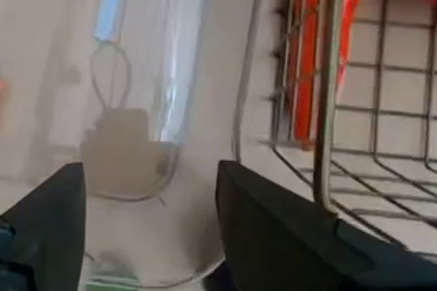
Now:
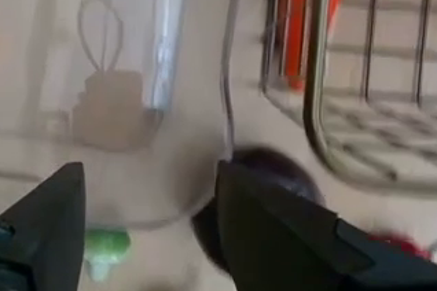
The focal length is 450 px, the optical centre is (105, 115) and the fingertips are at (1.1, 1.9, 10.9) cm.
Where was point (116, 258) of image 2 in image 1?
out of view
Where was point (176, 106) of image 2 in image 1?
[187, 158]
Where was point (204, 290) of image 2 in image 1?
out of view
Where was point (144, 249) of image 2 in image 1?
out of view
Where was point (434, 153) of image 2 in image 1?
out of view
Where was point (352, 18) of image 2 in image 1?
[359, 81]
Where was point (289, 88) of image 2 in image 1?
[299, 148]
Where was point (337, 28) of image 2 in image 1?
[344, 89]
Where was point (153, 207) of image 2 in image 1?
[164, 263]
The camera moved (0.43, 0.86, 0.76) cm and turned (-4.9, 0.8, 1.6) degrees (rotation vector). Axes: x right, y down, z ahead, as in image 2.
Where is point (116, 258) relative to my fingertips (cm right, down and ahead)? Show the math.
In image 1: out of view, so can't triangulate
Depth by eye ≈ 22.6 cm
Right of the camera = (x - centre x) * depth / focal length = (116 - 105) * 22.6 / 450 = 0.6 cm
Down from the camera = (y - centre y) * depth / focal length = (258 - 115) * 22.6 / 450 = 7.2 cm
From the fingertips = (right, down, depth) - fingertips = (0.6, 7.2, 22.6) - (1.1, 1.9, 10.9) = (-0.5, 5.3, 11.7) cm
Between the fingers? no
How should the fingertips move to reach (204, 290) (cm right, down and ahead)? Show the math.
In image 1: out of view, so can't triangulate
Depth by eye ≈ 25.1 cm
Right of the camera = (x - centre x) * depth / focal length = (204 - 105) * 25.1 / 450 = 5.5 cm
Down from the camera = (y - centre y) * depth / focal length = (290 - 115) * 25.1 / 450 = 9.8 cm
From the fingertips = (right, down, depth) - fingertips = (5.5, 9.8, 25.1) - (1.1, 1.9, 10.9) = (4.4, 7.9, 14.2) cm
Between the fingers? no
